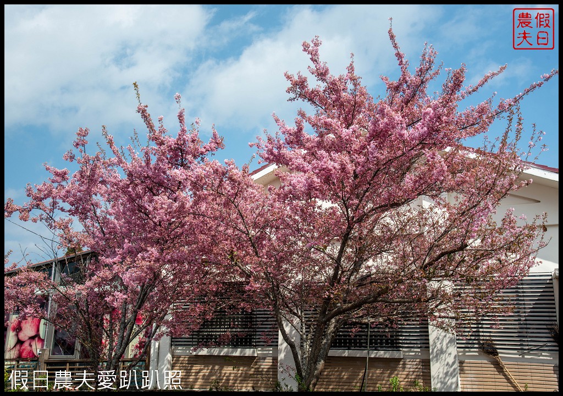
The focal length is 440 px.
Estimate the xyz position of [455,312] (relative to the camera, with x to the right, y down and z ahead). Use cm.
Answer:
(289, 189, 735)

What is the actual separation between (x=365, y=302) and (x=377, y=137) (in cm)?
251

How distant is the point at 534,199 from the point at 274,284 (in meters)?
6.71

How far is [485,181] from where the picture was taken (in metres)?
6.65

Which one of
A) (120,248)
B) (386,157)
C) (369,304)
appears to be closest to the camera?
(386,157)

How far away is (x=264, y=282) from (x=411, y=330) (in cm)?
450

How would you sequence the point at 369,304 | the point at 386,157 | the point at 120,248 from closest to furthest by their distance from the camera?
the point at 386,157, the point at 369,304, the point at 120,248

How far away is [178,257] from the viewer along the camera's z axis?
7.53 meters

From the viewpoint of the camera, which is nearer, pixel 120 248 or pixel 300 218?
pixel 300 218

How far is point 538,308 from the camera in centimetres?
948

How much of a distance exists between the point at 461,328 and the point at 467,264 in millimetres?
2877

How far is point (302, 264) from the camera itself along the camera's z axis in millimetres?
7855

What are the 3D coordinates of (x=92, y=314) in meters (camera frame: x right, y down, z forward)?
(-3.94, 2.43, 9.21)

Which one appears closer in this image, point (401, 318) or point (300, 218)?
point (300, 218)

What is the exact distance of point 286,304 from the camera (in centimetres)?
779

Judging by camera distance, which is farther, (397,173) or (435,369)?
(435,369)

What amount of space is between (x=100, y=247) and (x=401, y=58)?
7.18m

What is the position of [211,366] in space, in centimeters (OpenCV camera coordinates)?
(-176, 426, 1122)

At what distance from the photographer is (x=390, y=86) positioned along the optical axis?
321 inches

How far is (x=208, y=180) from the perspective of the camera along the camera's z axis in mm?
6832

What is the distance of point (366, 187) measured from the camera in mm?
6895

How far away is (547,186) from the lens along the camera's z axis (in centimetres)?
999

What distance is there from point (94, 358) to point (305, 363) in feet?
13.7
